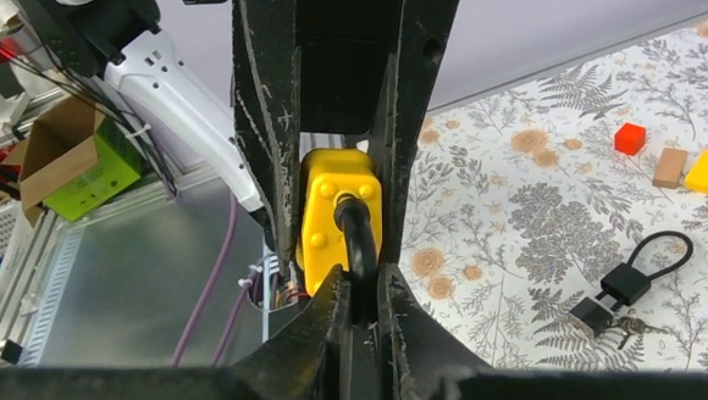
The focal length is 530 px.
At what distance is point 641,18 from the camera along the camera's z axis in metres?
0.818

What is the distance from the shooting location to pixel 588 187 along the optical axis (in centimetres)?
60.2

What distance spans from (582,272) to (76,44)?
52.8 cm

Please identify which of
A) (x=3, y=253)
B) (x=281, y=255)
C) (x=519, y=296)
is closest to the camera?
(x=281, y=255)

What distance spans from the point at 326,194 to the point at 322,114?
7.1 centimetres

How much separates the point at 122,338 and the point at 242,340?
18.5 centimetres

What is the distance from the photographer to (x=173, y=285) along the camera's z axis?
2.388 feet

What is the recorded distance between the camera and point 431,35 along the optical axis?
186 millimetres

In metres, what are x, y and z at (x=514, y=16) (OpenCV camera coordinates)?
(0.243, -0.278, 0.795)

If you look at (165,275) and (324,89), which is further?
(165,275)

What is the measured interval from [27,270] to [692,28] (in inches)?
42.61

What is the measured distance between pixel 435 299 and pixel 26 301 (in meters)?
0.643

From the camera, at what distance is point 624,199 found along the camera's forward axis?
573 mm

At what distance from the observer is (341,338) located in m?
0.091

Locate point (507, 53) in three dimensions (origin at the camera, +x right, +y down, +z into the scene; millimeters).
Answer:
(245, -234, 838)

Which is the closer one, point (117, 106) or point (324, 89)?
point (324, 89)

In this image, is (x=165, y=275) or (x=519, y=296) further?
(x=165, y=275)

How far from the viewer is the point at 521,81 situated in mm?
791

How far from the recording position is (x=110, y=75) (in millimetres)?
497

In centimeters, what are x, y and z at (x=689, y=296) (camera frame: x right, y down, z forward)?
(31.2, 9.0, 47.7)

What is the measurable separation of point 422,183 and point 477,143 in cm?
9.6

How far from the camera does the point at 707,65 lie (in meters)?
0.666

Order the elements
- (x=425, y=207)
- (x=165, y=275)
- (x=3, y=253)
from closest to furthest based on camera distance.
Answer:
(x=425, y=207)
(x=165, y=275)
(x=3, y=253)
